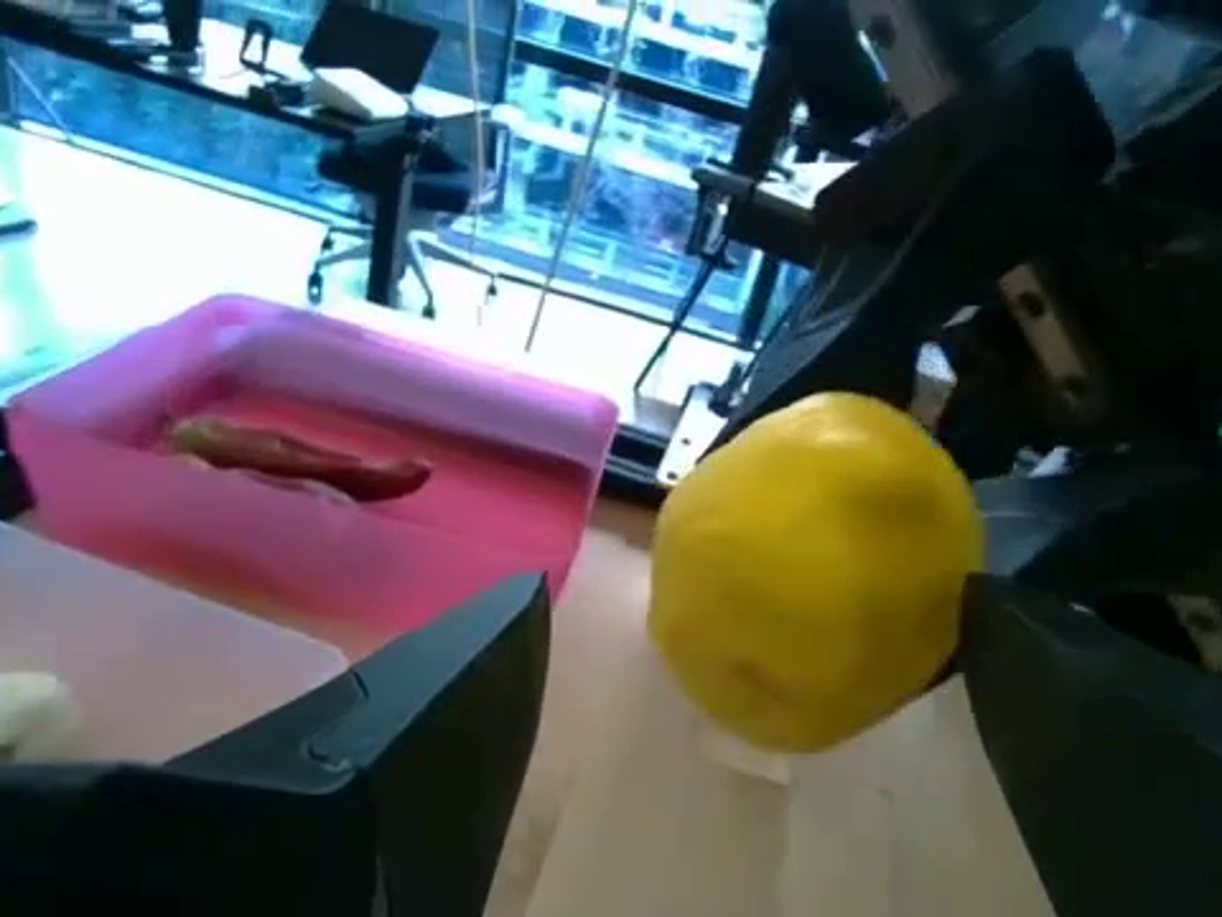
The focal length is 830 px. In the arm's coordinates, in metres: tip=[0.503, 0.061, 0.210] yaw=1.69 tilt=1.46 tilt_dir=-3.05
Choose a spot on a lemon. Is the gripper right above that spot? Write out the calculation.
Lemon: pixel (821, 574)
Going straight down, the gripper lands: below the picture
Gap right in the picture ≈ 0.009 m
Gap up in the picture ≈ 0.004 m
Picture right, in the arm's axes = (cos(yaw), sin(yaw)) = (cos(1.69), sin(1.69)) = (-0.119, 0.993)
Picture up, in the arm's axes = (-sin(yaw), cos(yaw)) = (-0.993, -0.119)
Move = gap right × picture right + gap up × picture up = 0.009 × (-0.119, 0.993) + 0.004 × (-0.993, -0.119) = (-0.005, 0.008) m
New position = tip + move = (0.503, 0.061) + (-0.005, 0.008) = (0.498, 0.069) m
Distance to move = √((-0.005)² + 0.008²) = 0.009 m
Lined up (within 0.02 m)? 0.009 < 0.02, so yes
